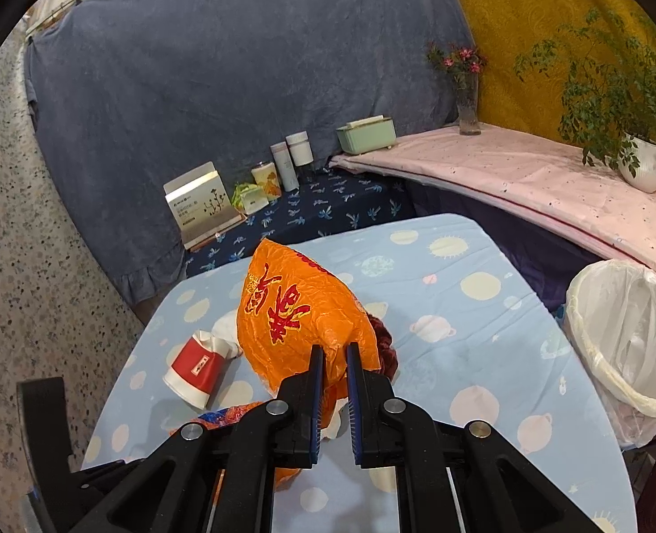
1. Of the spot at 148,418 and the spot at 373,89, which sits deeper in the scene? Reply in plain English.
The spot at 373,89 is more distant.
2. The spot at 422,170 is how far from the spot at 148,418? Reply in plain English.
About 0.752 m.
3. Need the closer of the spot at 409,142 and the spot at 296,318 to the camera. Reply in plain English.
Closer: the spot at 296,318
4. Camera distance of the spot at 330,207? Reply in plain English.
It's 0.771 m away.
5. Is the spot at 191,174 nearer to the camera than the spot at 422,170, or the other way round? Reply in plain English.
the spot at 422,170
